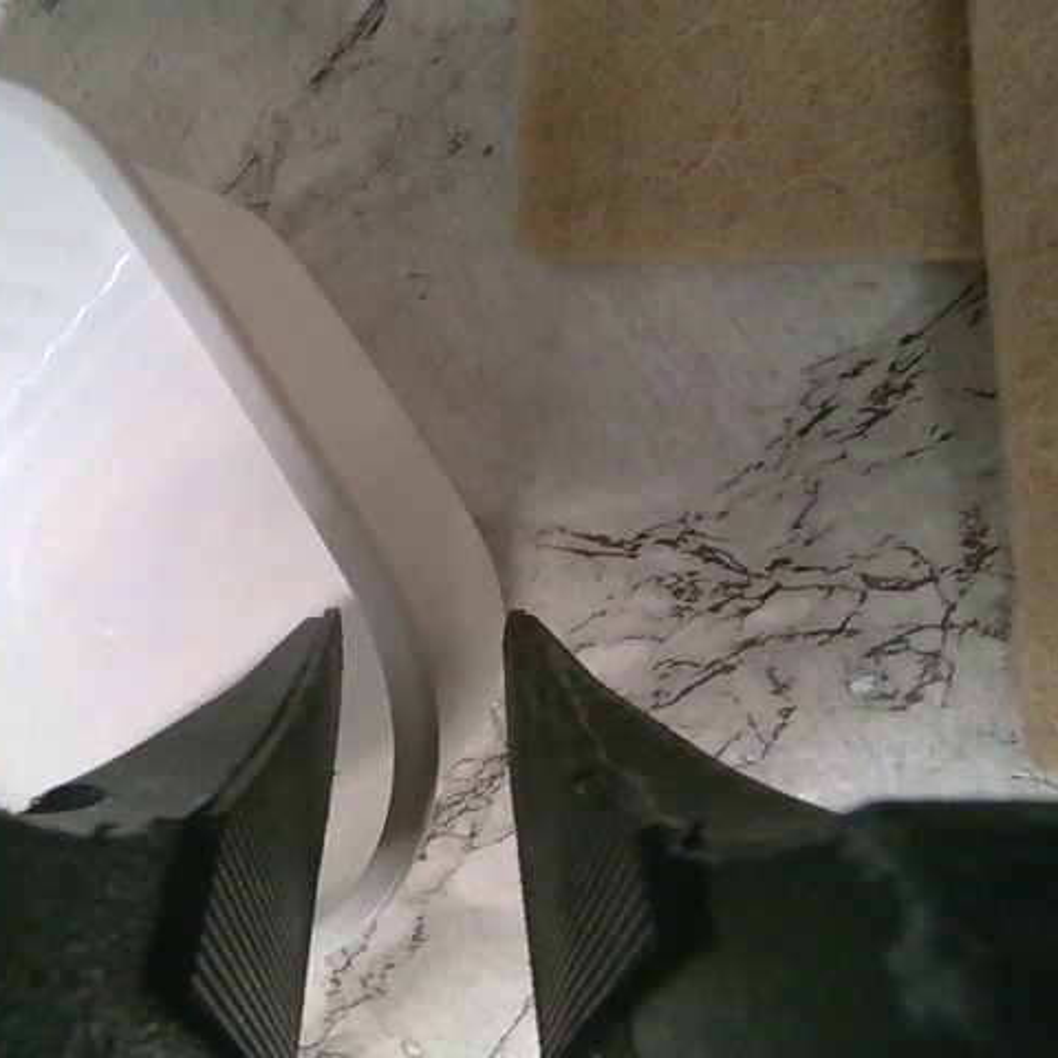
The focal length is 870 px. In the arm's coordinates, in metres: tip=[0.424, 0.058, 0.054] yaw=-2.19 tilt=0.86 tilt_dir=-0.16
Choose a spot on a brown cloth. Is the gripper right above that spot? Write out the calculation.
Brown cloth: at (697, 131)
Going straight down, the gripper lands at: (494, 597)
Gap right in the picture ≈ 0.042 m
Gap up in the picture ≈ 0.084 m
Picture right, in the arm's axes = (cos(yaw), sin(yaw)) = (cos(-2.19), sin(-2.19)) = (-0.580, -0.814)
Picture up, in the arm's axes = (-sin(yaw), cos(yaw)) = (0.814, -0.580)
Move = gap right * picture right + gap up * picture up = 0.042 * (-0.580, -0.814) + 0.084 * (0.814, -0.580) = (0.044, -0.083) m
Goal = tip + move = (0.424, 0.058) + (0.044, -0.083) = (0.468, -0.025) m
Length of the move = sqrt(0.044^2 + (-0.083)^2) = 0.094 m
Lined up (within 0.02 m)? 0.094 >= 0.02, so no
